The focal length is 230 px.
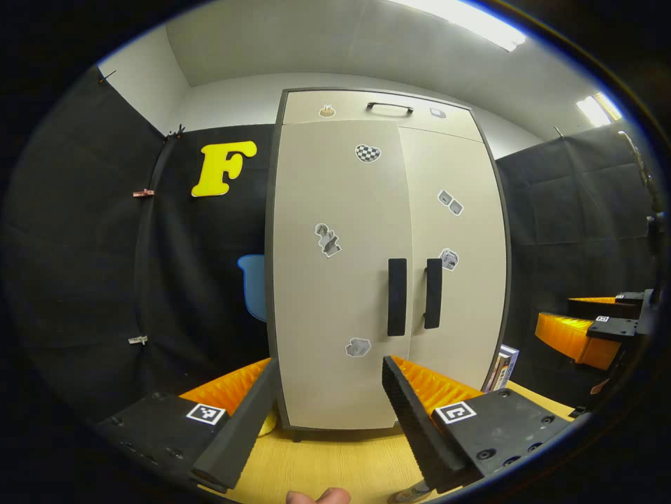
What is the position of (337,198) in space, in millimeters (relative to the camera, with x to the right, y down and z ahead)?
(5, -119, 427)

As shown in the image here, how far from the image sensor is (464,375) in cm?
41.9

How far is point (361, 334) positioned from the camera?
1.341 feet

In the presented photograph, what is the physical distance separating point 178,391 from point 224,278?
79.3 centimetres

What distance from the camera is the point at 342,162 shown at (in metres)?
0.436

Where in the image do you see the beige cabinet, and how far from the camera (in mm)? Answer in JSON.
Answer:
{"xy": [339, 209], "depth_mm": 425}

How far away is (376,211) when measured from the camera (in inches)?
16.48

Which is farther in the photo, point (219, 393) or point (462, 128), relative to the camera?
point (462, 128)

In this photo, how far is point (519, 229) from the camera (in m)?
1.031

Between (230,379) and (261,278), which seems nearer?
(230,379)

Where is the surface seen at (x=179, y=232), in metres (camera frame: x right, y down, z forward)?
(-0.744, -0.108, 0.876)

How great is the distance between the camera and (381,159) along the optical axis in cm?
43.2

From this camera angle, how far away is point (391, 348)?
40.5 centimetres

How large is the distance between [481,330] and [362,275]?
346 mm

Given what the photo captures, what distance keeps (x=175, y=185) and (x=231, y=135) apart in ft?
1.502

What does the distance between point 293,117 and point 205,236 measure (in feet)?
2.444

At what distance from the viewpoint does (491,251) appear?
1.453 feet

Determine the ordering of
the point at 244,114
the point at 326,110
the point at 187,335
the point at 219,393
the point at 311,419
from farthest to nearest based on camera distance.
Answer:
the point at 244,114 → the point at 187,335 → the point at 326,110 → the point at 311,419 → the point at 219,393

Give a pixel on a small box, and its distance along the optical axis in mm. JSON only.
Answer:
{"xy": [502, 368], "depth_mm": 484}
